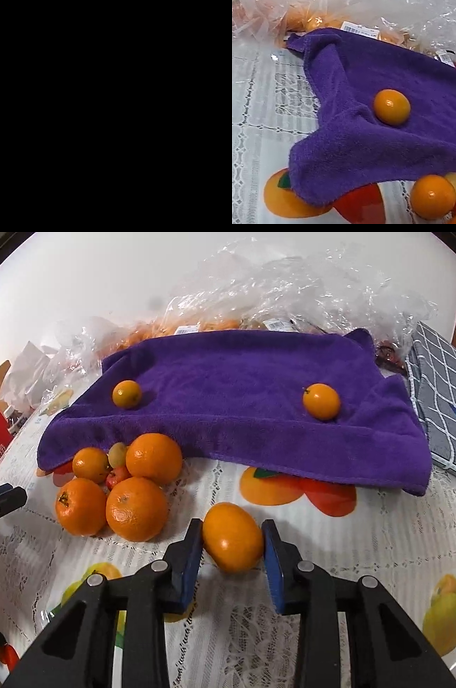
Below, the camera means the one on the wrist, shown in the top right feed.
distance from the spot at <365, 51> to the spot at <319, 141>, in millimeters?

Roughly 221 millimeters

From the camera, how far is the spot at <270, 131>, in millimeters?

Roughly 193 millimeters

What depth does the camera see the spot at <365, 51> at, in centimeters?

Roughly 34.5 centimeters

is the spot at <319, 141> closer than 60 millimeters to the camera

No

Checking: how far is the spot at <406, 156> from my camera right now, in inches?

Roughly 7.2 inches

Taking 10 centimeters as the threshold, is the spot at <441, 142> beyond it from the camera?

Yes

